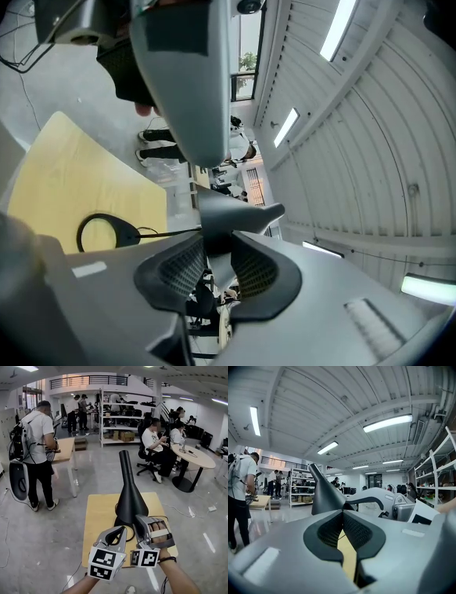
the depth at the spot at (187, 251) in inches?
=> 3 inches.
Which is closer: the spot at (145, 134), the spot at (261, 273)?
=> The spot at (261, 273).
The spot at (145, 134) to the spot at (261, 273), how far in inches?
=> 123 inches.
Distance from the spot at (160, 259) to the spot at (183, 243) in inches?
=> 1 inch.
